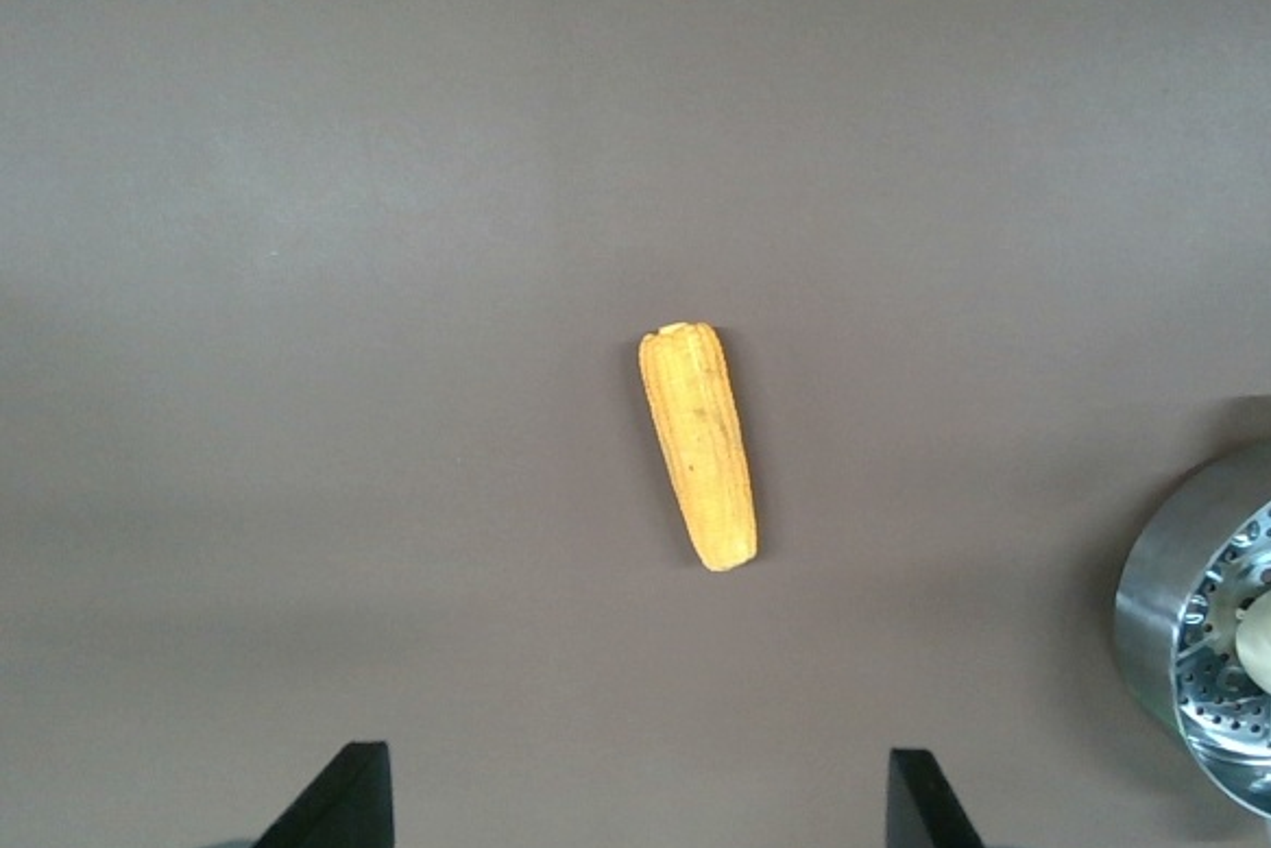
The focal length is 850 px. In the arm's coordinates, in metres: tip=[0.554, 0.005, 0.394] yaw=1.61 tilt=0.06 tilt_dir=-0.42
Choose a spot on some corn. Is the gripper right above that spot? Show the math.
Corn: pixel (700, 443)
Going straight down, the gripper lands at: (695, 459)
Offset right in the picture ≈ 0.003 m
Offset up in the picture ≈ 0.010 m
Picture right, in the arm's axes = (cos(yaw), sin(yaw)) = (cos(1.61), sin(1.61)) = (-0.039, 0.999)
Picture up, in the arm's axes = (-sin(yaw), cos(yaw)) = (-0.999, -0.039)
Move = offset right * picture right + offset up * picture up = 0.003 * (-0.039, 0.999) + 0.010 * (-0.999, -0.039) = (-0.010, 0.003) m
Goal = tip + move = (0.554, 0.005) + (-0.010, 0.003) = (0.544, 0.008) m
Length of the move = sqrt((-0.010)^2 + 0.003^2) = 0.010 m
Lined up (within 0.02 m)? 0.010 < 0.02, so yes
